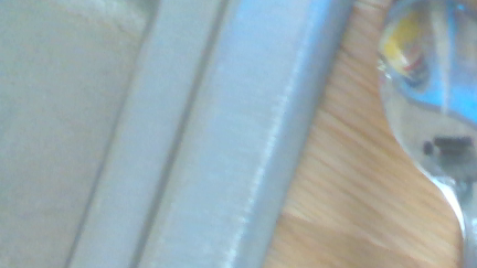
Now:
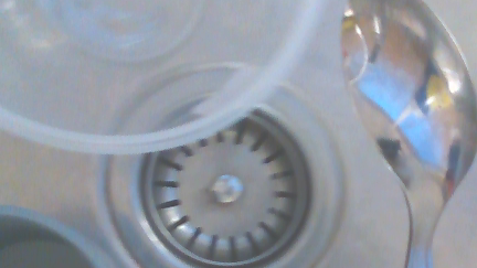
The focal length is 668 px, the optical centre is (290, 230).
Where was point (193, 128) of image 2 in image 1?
out of view
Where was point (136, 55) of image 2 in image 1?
out of view
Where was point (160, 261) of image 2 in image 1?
out of view
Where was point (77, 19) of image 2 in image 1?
out of view
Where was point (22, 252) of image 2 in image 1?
out of view
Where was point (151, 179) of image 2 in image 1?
out of view
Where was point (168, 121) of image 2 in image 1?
out of view
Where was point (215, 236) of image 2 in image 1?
out of view
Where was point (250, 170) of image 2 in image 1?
out of view
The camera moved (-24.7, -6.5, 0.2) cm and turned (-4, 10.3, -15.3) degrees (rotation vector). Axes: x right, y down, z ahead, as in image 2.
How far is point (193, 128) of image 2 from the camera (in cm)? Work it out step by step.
In image 1: out of view, so can't triangulate
Estimated depth ≈ 24.0 cm
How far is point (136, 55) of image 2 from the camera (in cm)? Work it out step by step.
In image 1: out of view, so can't triangulate
Estimated depth ≈ 31.0 cm
